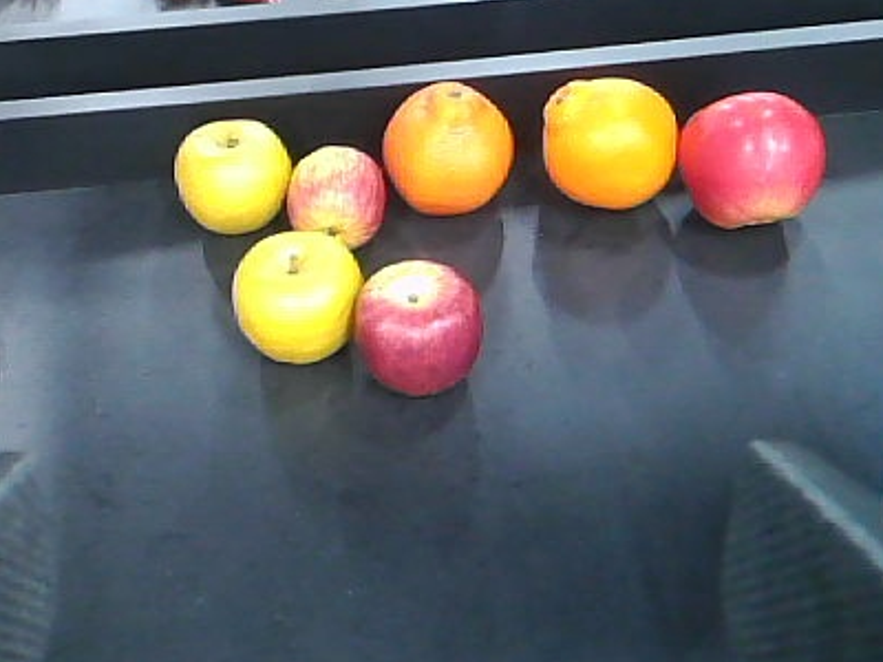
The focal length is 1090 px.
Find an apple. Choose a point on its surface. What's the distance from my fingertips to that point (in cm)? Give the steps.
Where the fingertips would meet: pixel (395, 519), depth ≈ 12.0 cm
Apple: pixel (416, 310), depth ≈ 62.8 cm
Ahead = object depth - fingertip depth = 62.8 - 12.0 = 50.8 cm
Right of the fingertips ≈ 1.3 cm
Down from the fingertips ≈ 0.7 cm
Distance = sqrt(ahead^2 + right^2 + down^2) = sqrt(50.8^2 + 1.3^2 + 0.7^2) = 50.8 cm
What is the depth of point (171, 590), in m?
0.573
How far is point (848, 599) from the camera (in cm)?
9.4
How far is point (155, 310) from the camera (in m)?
0.724
